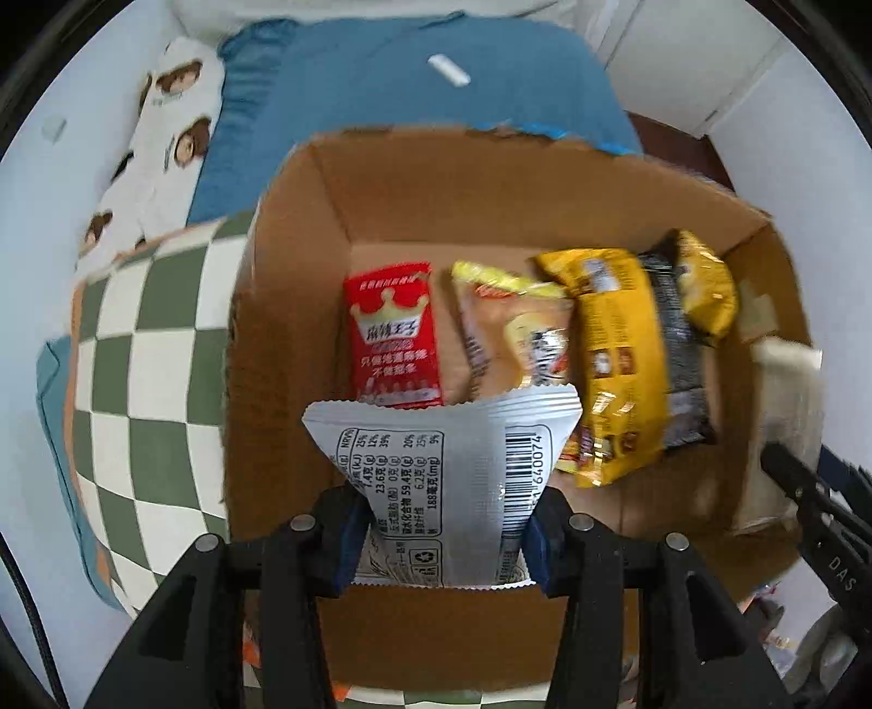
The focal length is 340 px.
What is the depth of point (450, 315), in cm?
21.1
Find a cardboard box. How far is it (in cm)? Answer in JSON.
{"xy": [358, 200], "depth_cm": 17.3}
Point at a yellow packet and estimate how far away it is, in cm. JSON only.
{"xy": [625, 417], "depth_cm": 17.3}
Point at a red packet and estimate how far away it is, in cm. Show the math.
Position in the image: (395, 362)
Endpoints: (351, 341), (434, 333)
Apparent size = sqrt((434 - 351)^2 + (341 - 333)^2) = 83 px
Physical size ≈ 5.0 cm
Distance from the camera = focal length * physical size / apparent size = 340 * 5.0 / 83 = 20.5 cm
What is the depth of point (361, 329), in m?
0.20
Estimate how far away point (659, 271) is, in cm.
18.6
